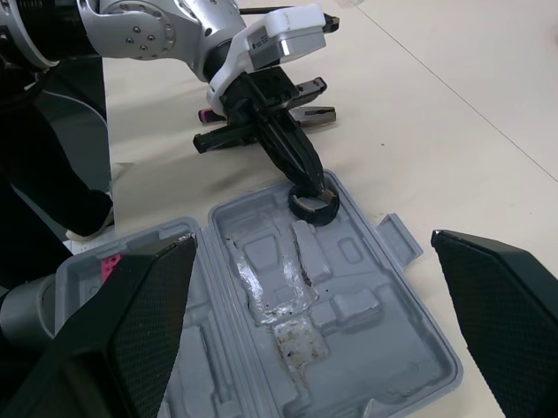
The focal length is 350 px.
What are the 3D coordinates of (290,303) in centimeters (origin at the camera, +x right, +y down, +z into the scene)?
(0.8, 6.9, 25.6)

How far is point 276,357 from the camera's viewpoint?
0.233 m

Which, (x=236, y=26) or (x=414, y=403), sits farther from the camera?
(x=236, y=26)

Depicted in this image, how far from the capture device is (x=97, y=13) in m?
0.260

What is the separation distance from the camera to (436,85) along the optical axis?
411mm

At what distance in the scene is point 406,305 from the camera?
24.4 cm

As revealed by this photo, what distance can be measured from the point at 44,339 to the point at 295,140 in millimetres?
303

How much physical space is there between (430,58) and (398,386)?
40.1cm

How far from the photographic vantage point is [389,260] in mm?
262

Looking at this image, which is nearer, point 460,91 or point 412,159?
point 412,159

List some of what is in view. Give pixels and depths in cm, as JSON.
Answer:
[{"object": "small black tape roll", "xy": [313, 201], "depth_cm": 29.8}]

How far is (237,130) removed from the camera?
0.927 ft

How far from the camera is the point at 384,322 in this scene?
0.240 meters

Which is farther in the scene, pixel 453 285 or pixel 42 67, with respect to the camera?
pixel 42 67

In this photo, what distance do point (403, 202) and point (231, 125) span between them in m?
0.165

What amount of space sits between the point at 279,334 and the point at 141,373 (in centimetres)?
18.7

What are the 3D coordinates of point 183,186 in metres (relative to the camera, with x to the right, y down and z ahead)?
(-0.096, -0.022, 0.350)

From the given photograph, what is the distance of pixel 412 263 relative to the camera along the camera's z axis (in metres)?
0.269
